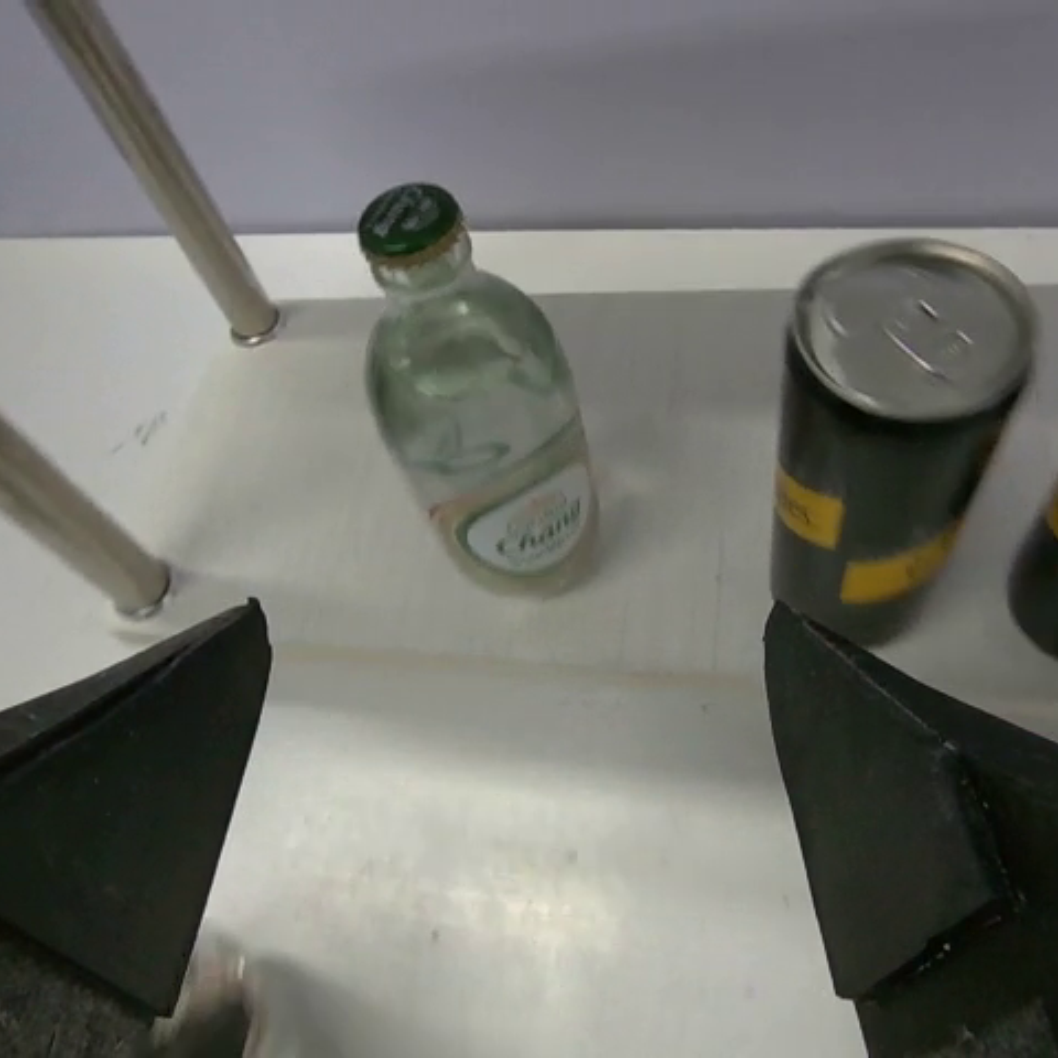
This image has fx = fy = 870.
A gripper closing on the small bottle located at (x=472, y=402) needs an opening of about 6.2 centimetres.
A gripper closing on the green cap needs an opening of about 2.6 centimetres.
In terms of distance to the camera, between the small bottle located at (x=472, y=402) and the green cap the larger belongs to the small bottle.
